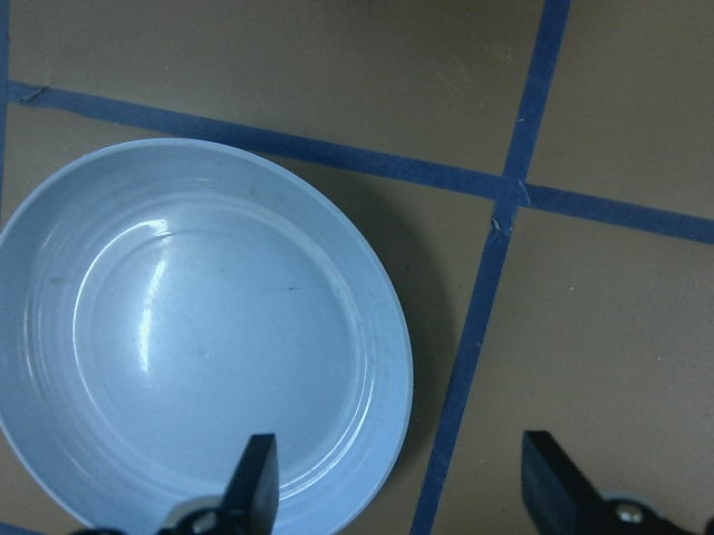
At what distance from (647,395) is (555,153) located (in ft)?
0.375

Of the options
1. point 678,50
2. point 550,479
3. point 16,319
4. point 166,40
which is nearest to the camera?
point 550,479

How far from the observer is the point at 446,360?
0.777ft

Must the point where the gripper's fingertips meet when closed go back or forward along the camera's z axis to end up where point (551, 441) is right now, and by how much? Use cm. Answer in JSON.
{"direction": "back", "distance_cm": 1.9}

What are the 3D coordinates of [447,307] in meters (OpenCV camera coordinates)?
(0.040, 0.018, 0.232)

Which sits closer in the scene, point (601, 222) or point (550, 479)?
point (550, 479)

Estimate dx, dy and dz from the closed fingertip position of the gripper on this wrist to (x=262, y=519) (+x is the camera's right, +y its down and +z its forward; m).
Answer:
(-0.035, 0.003, -0.036)

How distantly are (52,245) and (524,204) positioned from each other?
0.212m

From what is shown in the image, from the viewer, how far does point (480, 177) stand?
0.718 feet

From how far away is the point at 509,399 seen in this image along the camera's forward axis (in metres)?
0.237

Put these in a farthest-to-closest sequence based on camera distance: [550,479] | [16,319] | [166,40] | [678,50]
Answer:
[16,319] → [166,40] → [678,50] → [550,479]

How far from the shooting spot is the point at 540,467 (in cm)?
13.4

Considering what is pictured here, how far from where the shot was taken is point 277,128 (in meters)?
0.226

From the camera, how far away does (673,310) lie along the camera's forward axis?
22.0cm

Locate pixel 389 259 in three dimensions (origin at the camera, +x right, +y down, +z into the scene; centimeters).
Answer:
(1.4, -0.4, 23.1)

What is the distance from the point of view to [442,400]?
241mm

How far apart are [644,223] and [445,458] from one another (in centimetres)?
13.7

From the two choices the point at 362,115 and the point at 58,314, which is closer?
the point at 362,115

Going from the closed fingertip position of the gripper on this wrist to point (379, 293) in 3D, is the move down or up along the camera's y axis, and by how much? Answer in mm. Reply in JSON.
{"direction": "up", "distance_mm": 47}

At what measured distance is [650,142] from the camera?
208 millimetres

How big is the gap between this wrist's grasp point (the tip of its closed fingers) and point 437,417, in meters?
0.087

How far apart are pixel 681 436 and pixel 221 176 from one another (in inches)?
9.12

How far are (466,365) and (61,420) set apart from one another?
7.87 inches

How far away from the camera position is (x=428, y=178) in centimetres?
22.2

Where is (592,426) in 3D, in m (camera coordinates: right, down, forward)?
(0.106, 0.072, 0.234)

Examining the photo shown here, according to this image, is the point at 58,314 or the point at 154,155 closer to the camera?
the point at 154,155

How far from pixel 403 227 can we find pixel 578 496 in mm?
135
